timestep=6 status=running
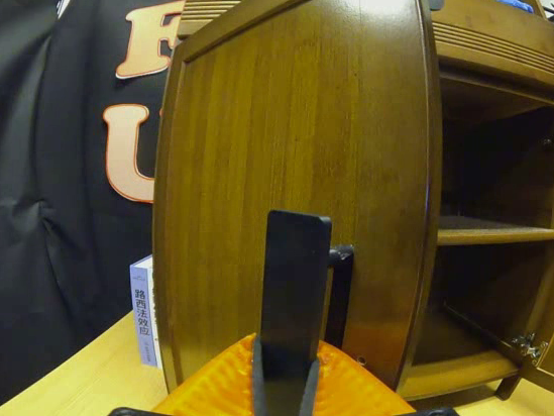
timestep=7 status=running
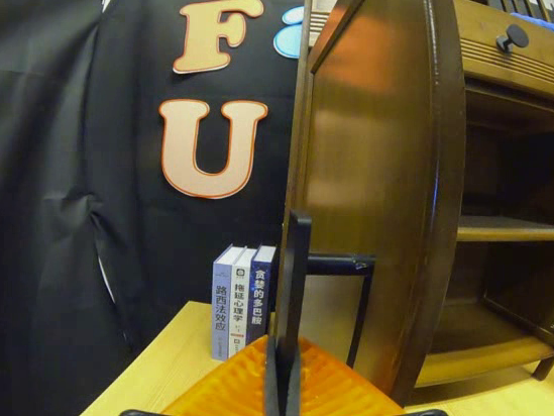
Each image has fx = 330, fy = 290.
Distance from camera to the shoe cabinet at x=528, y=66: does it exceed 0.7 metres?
No.
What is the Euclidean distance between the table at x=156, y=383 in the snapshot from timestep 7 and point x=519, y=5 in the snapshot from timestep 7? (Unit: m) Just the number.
1.269
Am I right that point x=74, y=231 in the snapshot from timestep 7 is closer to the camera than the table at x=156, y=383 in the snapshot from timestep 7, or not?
No.
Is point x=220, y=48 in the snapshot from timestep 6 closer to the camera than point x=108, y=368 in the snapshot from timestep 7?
Yes.
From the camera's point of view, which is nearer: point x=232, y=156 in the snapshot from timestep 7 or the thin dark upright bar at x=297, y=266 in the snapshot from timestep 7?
thin dark upright bar at x=297, y=266 in the snapshot from timestep 7
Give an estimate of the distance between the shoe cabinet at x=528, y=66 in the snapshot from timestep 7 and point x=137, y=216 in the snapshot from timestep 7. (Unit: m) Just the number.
1.092
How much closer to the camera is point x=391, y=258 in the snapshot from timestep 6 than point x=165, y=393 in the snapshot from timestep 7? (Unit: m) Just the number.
0.309
